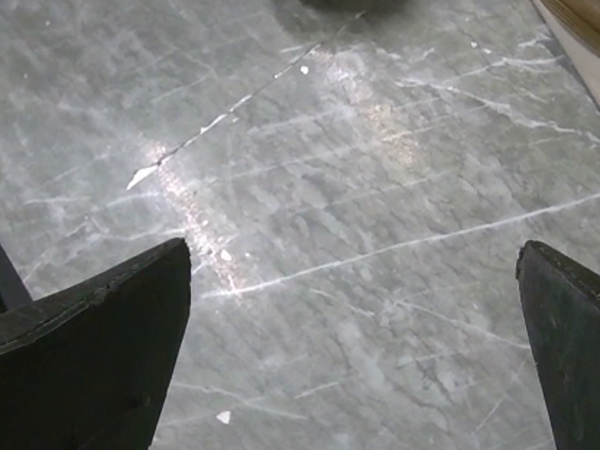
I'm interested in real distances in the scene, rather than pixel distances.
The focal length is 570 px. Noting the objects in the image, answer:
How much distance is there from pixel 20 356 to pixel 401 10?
36.8cm

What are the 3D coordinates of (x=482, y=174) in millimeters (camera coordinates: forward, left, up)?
(370, -123, 34)

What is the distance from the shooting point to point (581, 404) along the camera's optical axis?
0.333 ft

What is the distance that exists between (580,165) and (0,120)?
427 mm

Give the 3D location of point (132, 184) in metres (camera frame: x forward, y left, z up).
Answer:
(0.428, 0.120, 0.030)

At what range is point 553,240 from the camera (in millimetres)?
356

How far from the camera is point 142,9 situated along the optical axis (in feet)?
1.441

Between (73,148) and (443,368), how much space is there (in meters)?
0.309

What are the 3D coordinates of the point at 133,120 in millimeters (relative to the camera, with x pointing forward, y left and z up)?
(432, 121, 77)

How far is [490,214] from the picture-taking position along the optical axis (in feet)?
1.204

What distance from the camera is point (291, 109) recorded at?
1.329 feet

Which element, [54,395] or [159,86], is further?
[159,86]

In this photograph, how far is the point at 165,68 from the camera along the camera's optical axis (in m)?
0.430

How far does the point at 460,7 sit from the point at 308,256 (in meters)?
0.205

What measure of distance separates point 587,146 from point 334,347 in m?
0.216

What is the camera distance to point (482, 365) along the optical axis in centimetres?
36.1

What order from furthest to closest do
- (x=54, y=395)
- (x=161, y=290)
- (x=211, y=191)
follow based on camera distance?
(x=211, y=191)
(x=161, y=290)
(x=54, y=395)

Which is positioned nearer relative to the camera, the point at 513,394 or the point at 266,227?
the point at 513,394

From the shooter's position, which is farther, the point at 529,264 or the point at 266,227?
the point at 266,227

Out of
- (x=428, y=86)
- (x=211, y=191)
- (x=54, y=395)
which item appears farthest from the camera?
(x=211, y=191)

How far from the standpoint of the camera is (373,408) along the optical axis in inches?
14.76

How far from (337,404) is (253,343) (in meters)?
0.069

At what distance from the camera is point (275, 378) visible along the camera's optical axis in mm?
392
